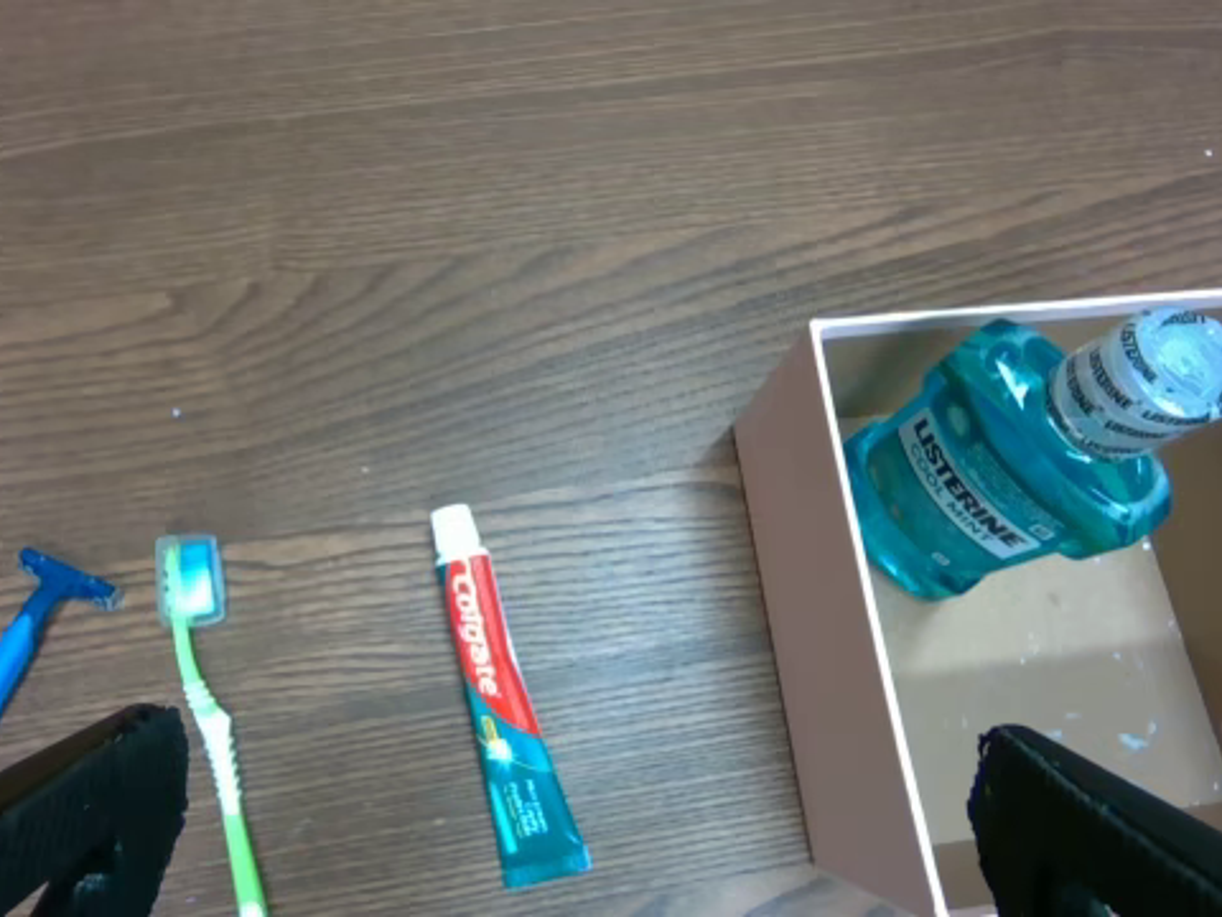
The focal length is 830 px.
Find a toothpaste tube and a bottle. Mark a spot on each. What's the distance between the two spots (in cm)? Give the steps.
Toothpaste tube: pixel (535, 831), depth: about 30.4 cm
Bottle: pixel (1006, 475), depth: about 24.6 cm
Gap in the image plane: about 19.6 cm
Depth gap = 30.4 - 24.6 = 5.8 cm
Distance = sqrt(gap in the image plane^2 + depth gap^2) = sqrt(19.6^2 + 5.8^2) = 20.4 cm
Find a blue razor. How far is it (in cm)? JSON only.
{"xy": [59, 582], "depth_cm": 32.1}
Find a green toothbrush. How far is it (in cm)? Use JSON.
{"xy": [184, 551], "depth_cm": 32.5}
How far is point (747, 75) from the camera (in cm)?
43.6
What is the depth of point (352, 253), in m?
0.39
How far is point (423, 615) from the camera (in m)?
0.34
